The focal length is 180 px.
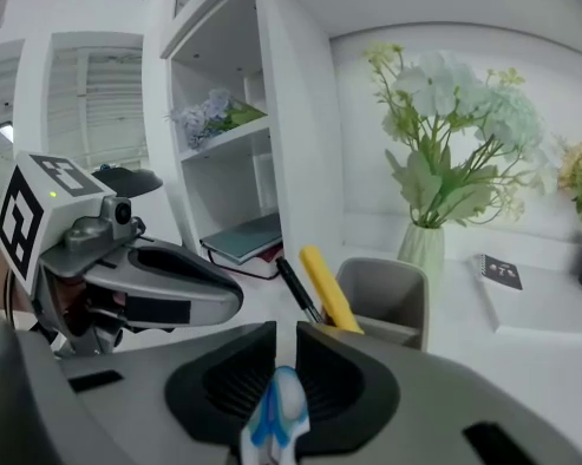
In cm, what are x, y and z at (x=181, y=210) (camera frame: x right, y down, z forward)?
(-59.7, -12.1, 87.6)

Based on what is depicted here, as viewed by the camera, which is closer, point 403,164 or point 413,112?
point 413,112

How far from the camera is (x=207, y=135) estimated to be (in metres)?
0.271

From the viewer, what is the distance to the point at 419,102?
0.301ft

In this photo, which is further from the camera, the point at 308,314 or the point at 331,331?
the point at 308,314

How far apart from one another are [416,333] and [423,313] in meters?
0.018

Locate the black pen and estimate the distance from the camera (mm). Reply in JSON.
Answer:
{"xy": [292, 282], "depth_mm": 143}

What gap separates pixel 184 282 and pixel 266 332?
2.48 inches

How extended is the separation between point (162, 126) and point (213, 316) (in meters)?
1.222

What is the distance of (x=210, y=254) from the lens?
35.7 centimetres

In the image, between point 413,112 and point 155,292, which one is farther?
point 413,112

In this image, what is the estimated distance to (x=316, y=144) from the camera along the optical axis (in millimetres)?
268

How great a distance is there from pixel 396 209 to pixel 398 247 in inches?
3.36

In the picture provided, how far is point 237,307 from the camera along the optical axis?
0.399 ft

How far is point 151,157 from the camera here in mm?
1052

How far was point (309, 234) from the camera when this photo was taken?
10.92 inches

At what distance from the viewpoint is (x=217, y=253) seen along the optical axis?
0.305 metres

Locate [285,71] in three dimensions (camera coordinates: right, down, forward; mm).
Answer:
(-6, -204, 181)
